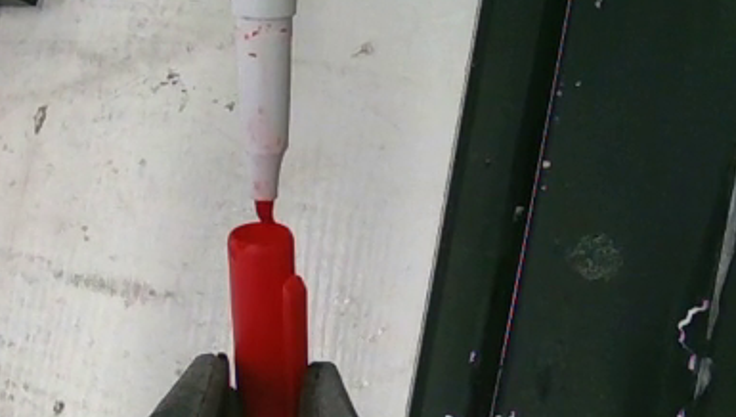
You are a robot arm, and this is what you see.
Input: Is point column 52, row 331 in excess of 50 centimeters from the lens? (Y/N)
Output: N
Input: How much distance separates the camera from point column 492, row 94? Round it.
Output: About 30 centimeters from the camera.
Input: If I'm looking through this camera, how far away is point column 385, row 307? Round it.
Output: Close to 29 centimeters.
